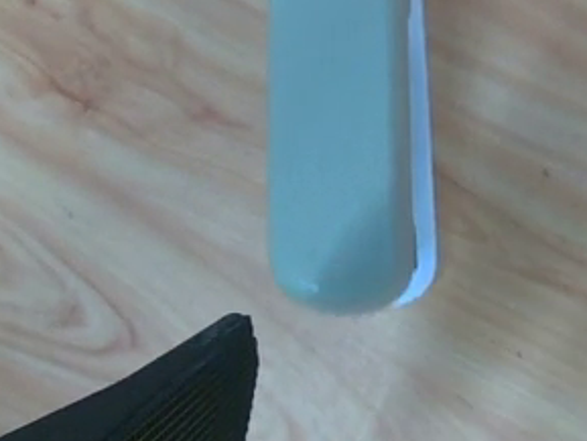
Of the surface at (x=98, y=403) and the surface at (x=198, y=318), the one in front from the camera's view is the surface at (x=98, y=403).
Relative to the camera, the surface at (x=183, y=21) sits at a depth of 24 cm.
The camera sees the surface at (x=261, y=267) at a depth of 24 cm.
